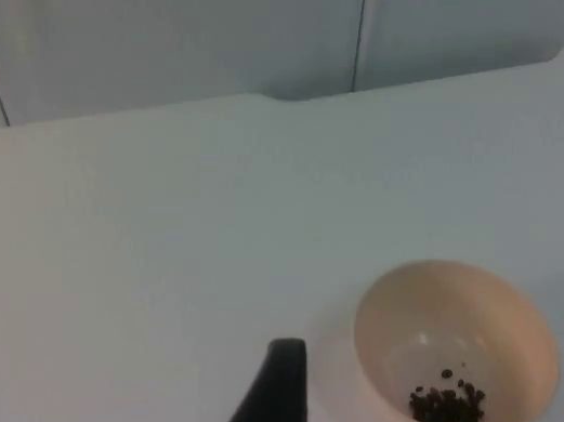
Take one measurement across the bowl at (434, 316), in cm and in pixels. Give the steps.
Actual size ≈ 13.3 cm
Edge pixels: (384, 401), (526, 299)
Size in the image = √((526 - 384)² + (401 - 299)²) = 175 px
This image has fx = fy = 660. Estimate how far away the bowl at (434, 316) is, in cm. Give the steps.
Depth = focal length × actual size / size in the image = 660 × 13.3 / 175 = 50.2 cm
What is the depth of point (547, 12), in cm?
81.6
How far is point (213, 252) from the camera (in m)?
0.611
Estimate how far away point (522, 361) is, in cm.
50.5
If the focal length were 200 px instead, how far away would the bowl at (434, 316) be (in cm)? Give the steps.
Depth = focal length × actual size / size in the image = 200 × 13.3 / 175 = 15.2 cm
